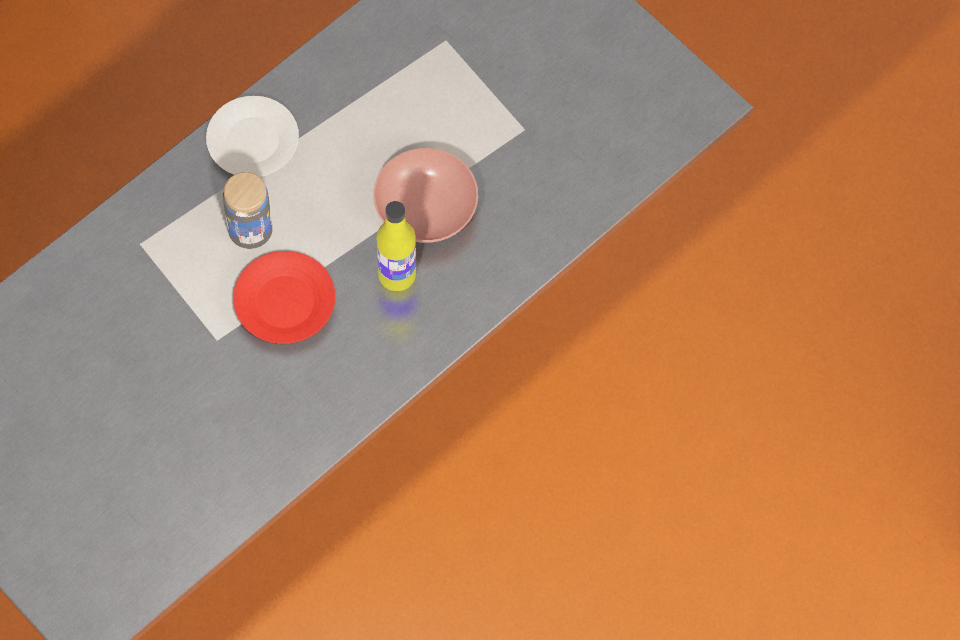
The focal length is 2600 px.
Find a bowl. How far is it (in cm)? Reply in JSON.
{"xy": [428, 192], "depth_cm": 421.1}
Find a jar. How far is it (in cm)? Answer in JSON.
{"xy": [247, 210], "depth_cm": 404.3}
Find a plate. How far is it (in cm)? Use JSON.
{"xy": [252, 136], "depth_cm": 424.7}
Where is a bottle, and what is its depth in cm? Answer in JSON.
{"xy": [396, 249], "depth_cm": 401.0}
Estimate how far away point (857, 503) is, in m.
4.704
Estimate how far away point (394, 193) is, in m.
4.203
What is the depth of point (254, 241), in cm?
414.0
